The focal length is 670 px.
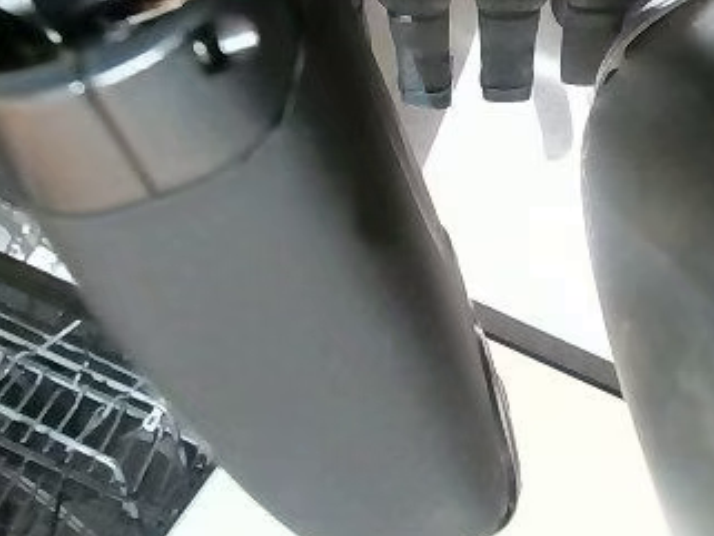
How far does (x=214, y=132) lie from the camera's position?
0.050 metres

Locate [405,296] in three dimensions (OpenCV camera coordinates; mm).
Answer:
(5, 3, 66)

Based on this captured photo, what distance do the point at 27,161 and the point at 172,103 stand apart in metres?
0.011

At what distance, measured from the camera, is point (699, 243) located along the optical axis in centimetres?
7.0

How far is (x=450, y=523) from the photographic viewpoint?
0.087 metres

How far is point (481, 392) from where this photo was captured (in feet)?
0.263

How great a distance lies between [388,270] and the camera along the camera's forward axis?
0.063 metres

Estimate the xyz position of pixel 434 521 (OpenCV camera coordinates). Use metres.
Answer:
(0.010, 0.032, 0.086)

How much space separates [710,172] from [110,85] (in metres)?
0.063

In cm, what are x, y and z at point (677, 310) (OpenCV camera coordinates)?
(3.6, 0.5, 7.2)

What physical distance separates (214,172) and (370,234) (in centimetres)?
1.5

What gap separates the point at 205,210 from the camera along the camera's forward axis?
54 mm

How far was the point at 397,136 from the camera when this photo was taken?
64mm

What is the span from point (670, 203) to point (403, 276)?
37 millimetres

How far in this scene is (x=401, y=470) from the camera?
3.10 inches

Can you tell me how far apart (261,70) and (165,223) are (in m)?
0.014

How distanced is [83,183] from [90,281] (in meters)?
0.011

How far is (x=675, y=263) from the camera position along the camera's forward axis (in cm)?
7.4
